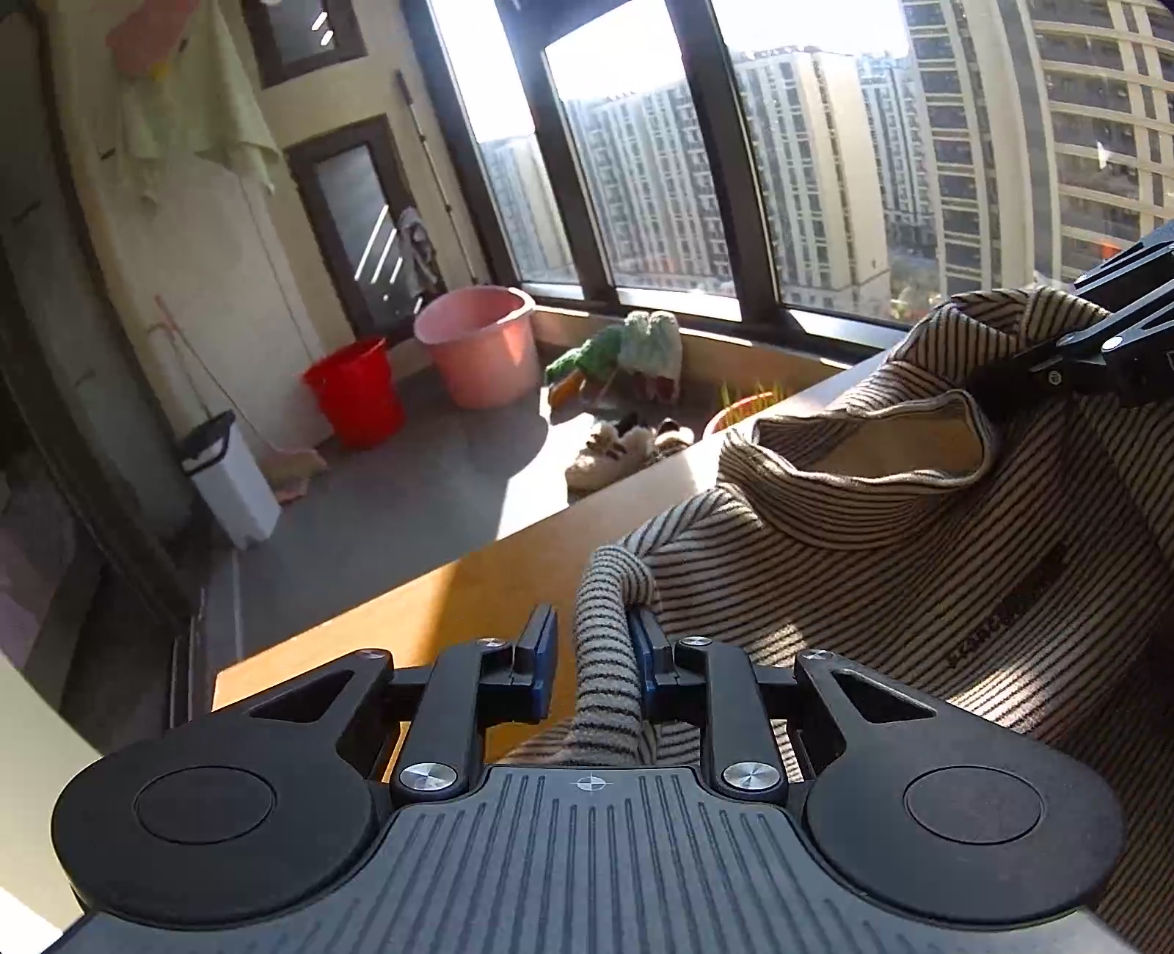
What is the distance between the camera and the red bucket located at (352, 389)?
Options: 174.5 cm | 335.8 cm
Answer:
174.5 cm
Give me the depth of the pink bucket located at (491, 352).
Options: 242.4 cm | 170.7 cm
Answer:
170.7 cm
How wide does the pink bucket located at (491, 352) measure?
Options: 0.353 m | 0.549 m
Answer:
0.353 m
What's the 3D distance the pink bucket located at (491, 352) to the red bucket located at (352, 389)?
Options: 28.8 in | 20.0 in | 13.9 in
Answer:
20.0 in
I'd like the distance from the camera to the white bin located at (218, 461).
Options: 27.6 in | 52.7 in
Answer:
52.7 in
